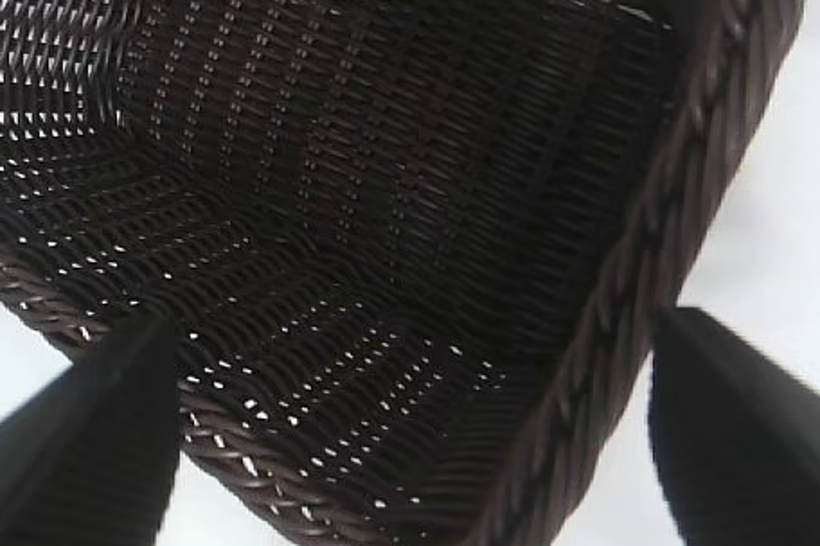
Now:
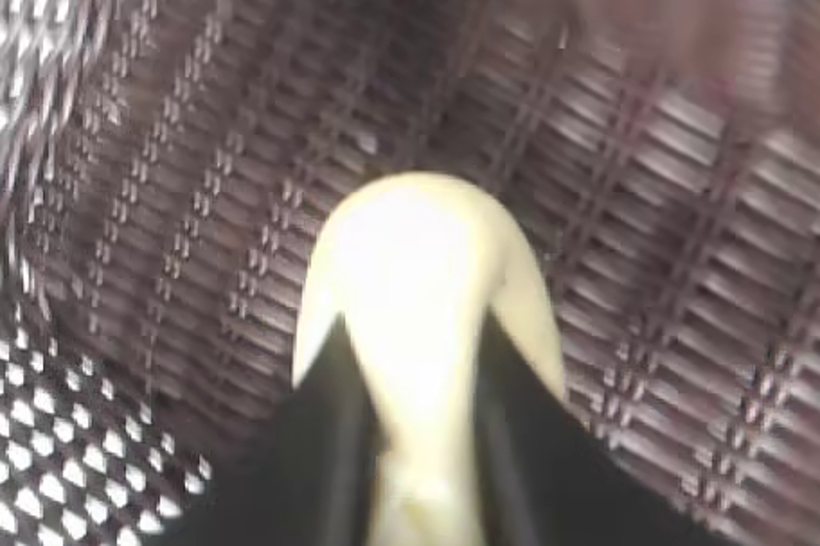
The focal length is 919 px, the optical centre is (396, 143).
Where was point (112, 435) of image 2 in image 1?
[170, 186]
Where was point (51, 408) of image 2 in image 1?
[135, 173]
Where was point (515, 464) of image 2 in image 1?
on the gripper
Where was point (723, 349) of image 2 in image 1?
[493, 88]
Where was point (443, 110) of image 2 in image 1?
out of view
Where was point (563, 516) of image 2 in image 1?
on the gripper
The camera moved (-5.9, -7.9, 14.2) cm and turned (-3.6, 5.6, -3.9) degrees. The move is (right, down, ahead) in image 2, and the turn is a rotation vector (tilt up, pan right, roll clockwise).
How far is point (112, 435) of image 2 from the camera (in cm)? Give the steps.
Same point in image 1: (170, 186)
Lens distortion: small
With the camera's turn undone = (170, 186) rotated by (3.6, -5.6, 3.9) degrees = (72, 110)
Disparity in y = 110 - 435 = -325 px
Pixels from centre = 110 - 143 = -33 px
Depth = (focal length * move down - pixels from centre * move ahead) / disparity = (919 * (-7.9) - (-33) * 14.2) / (-325) = (-7260.1 - (-468.6)) / (-325) = -6791.5 / (-325) = 20.9 cm
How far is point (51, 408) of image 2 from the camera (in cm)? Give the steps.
Same point in image 1: (135, 173)
Lens distortion: small
With the camera's turn undone = (135, 173) rotated by (3.6, -5.6, 3.9) degrees = (35, 94)
Disparity in y = 94 - 408 = -314 px
Pixels from centre = 94 - 143 = -49 px
Depth = (focal length * move down - pixels from centre * move ahead) / disparity = (919 * (-7.9) - (-49) * 14.2) / (-314) = (-7260.1 - (-695.8)) / (-314) = -6564.3 / (-314) = 20.9 cm
